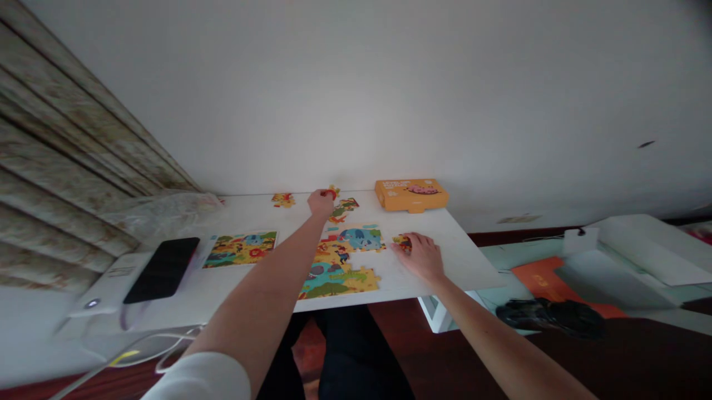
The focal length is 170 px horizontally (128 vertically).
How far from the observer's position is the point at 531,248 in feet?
2.594

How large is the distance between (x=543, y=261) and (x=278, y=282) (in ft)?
2.835

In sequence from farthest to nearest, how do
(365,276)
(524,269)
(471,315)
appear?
(524,269)
(365,276)
(471,315)

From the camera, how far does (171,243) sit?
1.375 ft

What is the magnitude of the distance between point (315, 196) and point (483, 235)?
128.7cm

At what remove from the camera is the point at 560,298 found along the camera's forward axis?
54.9 centimetres

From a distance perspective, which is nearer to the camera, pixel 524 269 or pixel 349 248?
pixel 349 248

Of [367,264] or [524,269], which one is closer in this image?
[367,264]

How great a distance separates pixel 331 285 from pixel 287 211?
320 millimetres

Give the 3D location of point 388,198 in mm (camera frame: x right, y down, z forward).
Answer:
(116, -10, 567)

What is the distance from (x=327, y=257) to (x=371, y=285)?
0.132 meters

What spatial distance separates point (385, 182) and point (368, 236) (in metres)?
0.264

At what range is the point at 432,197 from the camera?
0.590 m

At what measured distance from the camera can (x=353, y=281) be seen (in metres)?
0.400

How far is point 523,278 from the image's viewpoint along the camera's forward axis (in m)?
0.656

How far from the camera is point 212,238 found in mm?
481

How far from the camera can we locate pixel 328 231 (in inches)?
20.02

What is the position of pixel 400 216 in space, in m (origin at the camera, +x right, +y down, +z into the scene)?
(0.157, 0.068, 0.571)

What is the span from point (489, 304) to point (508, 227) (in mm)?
859

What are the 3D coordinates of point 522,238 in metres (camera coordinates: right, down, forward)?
(1.266, 0.375, 1.292)

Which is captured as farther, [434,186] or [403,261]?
[434,186]

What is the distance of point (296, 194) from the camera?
64.2cm

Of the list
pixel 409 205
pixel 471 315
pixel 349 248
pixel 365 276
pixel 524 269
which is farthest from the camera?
pixel 524 269
